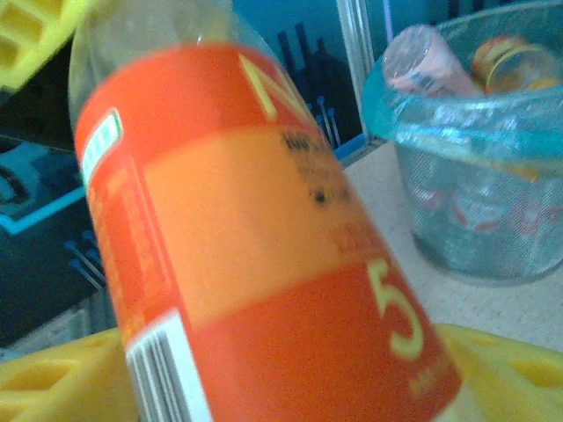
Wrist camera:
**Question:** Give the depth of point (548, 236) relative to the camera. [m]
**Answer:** ~0.400 m

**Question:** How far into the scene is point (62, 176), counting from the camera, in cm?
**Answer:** ~60.3 cm

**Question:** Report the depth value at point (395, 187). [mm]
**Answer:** ~682 mm

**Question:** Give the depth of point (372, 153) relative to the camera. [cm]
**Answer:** ~79.5 cm

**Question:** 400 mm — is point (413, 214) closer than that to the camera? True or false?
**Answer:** false

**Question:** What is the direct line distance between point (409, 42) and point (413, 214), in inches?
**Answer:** ~9.3 in

